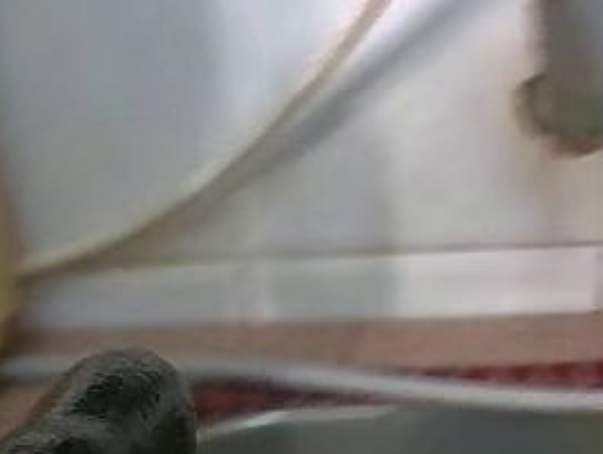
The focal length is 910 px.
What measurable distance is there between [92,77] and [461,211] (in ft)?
0.640

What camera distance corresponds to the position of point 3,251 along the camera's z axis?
0.471m

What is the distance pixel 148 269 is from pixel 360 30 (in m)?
0.173

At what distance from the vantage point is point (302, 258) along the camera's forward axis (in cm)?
48.0

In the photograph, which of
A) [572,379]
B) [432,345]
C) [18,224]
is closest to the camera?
[572,379]

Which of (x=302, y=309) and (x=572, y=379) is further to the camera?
(x=302, y=309)

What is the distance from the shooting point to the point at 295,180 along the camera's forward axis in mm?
469

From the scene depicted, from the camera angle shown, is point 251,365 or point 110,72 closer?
point 251,365

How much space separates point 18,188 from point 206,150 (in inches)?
4.00

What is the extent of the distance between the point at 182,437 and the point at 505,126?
14.65 inches

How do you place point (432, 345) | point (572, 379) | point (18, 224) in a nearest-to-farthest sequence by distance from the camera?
1. point (572, 379)
2. point (432, 345)
3. point (18, 224)

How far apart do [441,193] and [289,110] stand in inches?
3.40

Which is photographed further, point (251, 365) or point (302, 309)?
point (302, 309)

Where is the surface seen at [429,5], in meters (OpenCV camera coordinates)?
(0.062, -0.104, 0.436)

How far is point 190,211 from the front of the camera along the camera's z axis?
48.2cm

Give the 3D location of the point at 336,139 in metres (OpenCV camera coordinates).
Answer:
(0.018, -0.043, 0.460)

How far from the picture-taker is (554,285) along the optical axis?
462 mm

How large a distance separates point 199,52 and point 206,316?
13.7 cm

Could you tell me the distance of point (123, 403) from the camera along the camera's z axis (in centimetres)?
8.9

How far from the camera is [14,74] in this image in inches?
18.82

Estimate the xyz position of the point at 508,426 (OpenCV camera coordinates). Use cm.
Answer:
(9.2, 8.9, 38.8)

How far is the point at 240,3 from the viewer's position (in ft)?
1.481

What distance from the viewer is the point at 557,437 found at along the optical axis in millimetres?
385
